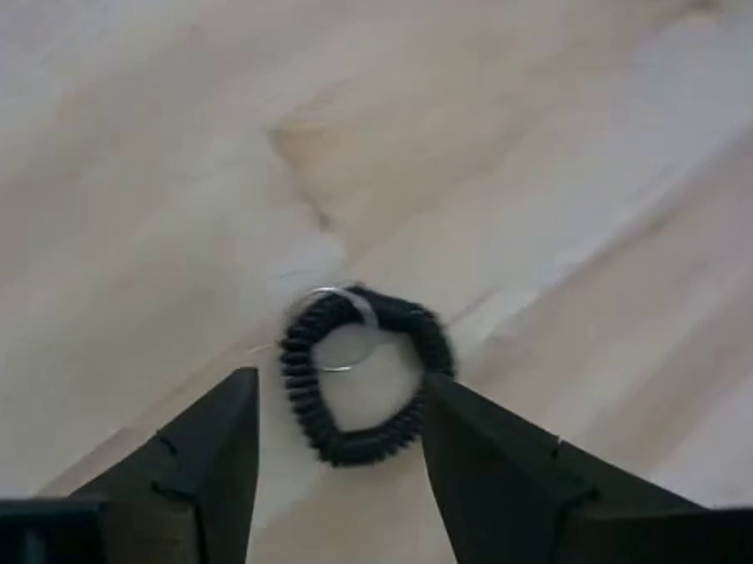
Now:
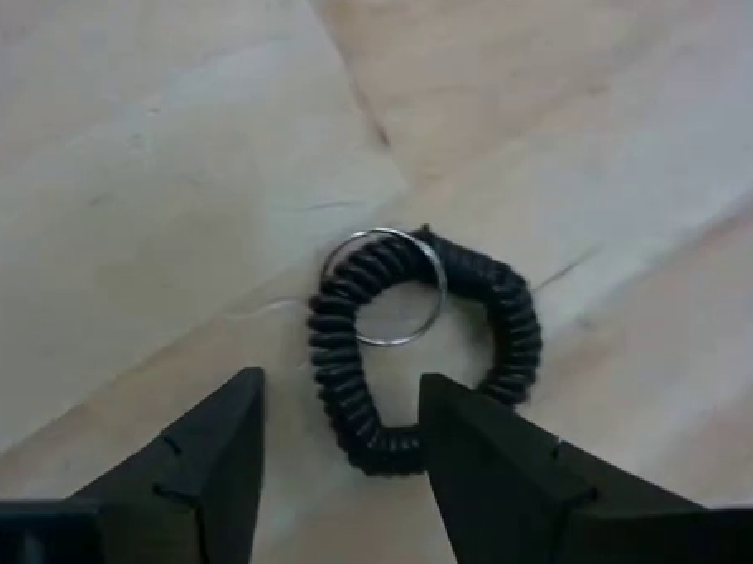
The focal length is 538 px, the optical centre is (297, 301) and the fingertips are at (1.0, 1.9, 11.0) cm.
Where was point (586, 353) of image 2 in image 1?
[497, 366]
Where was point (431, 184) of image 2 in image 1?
[364, 251]
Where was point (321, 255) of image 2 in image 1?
[286, 310]
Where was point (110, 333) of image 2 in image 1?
[140, 376]
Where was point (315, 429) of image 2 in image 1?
[291, 437]
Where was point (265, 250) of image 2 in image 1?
[245, 310]
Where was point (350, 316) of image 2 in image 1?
[308, 352]
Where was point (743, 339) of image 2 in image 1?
[626, 345]
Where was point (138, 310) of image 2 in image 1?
[158, 359]
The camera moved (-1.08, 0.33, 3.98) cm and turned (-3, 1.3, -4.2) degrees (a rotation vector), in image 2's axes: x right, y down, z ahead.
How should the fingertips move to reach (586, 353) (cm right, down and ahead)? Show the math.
Same point in image 1: (497, 366)
Lens distortion: small
Without the rotation = (497, 366) rotated by (3, -1.3, 4.2) degrees = (478, 351)
Disparity in x = 478 − 586 = -108 px
Pixels from centre = 478 − 297 = 181 px
Depth = (focal length × move right − pixels from centre × move ahead) ÷ disparity = (538 × (-1.08) − 181 × 3.98) ÷ (-108) = (-581.04 − 720.38) ÷ (-108) = -1301.42 ÷ (-108) = 12.1 cm
Right of the camera = (x − centre x) × depth ÷ focal length = (586 − 297) × 12.1 ÷ 538 = 6.5 cm
Down from the camera = (y − centre y) × depth ÷ focal length = (353 − 301) × 12.1 ÷ 538 = 1.2 cm
From the fingertips = (right, down, depth) − fingertips = (6.5, 1.2, 12.1) − (1.0, 1.9, 11.0) = (5.5, -0.7, 1.1) cm
Is that point where the fingertips would close? no
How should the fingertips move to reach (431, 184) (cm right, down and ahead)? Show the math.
Same point in image 1: (364, 251)
Lens distortion: small
Without the rotation = (364, 251) rotated by (3, -1.3, 4.2) degrees = (357, 227)
Disparity in x = 357 − 431 = -74 px
Pixels from centre = 357 − 297 = 60 px
Depth = (focal length × move right − pixels from centre × move ahead) ÷ disparity = (538 × (-1.08) − 60 × 3.98) ÷ (-74) = (-581.04 − 238.8) ÷ (-74) = -819.84 ÷ (-74) = 11.1 cm
Right of the camera = (x − centre x) × depth ÷ focal length = (431 − 297) × 11.1 ÷ 538 = 2.8 cm
Down from the camera = (y − centre y) × depth ÷ focal length = (184 − 301) × 11.1 ÷ 538 = -2.4 cm
From the fingertips = (right, down, depth) − fingertips = (2.8, -2.4, 11.1) − (1.0, 1.9, 11.0) = (1.8, -4.3, 0.1) cm
Is that point where the fingertips would close? no
